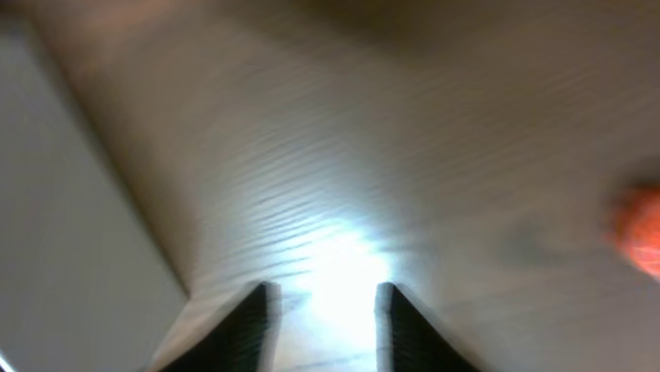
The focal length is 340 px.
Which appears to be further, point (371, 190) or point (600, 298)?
point (600, 298)

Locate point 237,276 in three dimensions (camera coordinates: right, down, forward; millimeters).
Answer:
(-63, 61, 229)

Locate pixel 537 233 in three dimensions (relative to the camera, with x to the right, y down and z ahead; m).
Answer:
(0.131, 0.030, 0.215)

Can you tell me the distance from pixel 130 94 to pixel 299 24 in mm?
105

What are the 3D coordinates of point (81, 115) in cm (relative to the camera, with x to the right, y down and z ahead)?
(-14.8, -4.2, 19.8)

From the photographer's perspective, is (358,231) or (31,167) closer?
(31,167)

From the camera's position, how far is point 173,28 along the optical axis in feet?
0.597

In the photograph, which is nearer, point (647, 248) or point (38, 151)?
point (38, 151)

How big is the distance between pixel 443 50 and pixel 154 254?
8.42 inches

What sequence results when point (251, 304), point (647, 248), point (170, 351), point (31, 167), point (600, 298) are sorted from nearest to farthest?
point (251, 304), point (31, 167), point (647, 248), point (600, 298), point (170, 351)

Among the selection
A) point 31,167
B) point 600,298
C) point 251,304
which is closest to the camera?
point 251,304

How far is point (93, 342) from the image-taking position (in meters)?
0.155

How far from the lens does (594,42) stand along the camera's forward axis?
180 mm

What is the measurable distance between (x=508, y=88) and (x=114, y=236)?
236 millimetres

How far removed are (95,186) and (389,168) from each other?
6.66 inches

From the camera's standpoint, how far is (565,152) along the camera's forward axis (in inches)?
7.82

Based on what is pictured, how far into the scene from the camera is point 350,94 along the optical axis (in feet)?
0.627

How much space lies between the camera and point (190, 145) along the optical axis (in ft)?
0.662

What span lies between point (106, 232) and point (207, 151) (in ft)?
0.232

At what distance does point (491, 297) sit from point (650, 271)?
3.43 inches

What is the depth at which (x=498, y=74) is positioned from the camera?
18.6cm

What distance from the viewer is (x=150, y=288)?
0.201 meters

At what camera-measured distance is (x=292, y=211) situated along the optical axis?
21.4 cm
